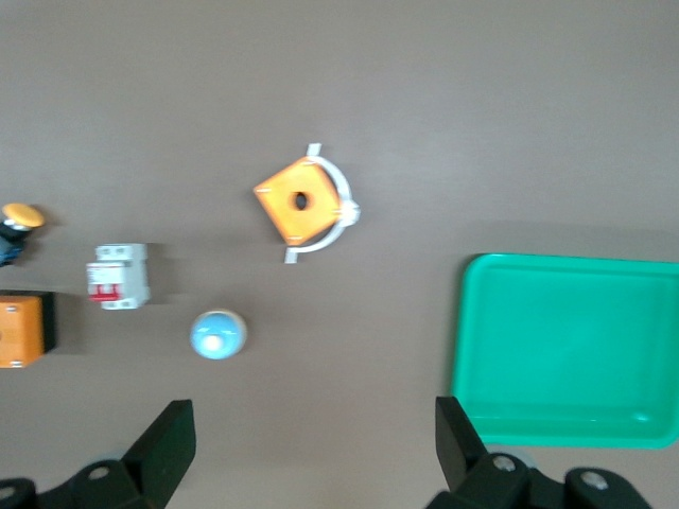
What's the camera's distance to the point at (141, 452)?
approx. 11.5 centimeters

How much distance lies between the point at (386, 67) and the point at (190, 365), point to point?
approx. 46.2 centimeters

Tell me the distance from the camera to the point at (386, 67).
approx. 50.6 centimeters

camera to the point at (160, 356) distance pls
approx. 54.5 centimeters

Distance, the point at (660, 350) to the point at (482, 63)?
approx. 47.2 centimeters

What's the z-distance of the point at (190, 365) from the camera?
approx. 54.9 centimeters

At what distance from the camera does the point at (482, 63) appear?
approx. 51.2 centimeters

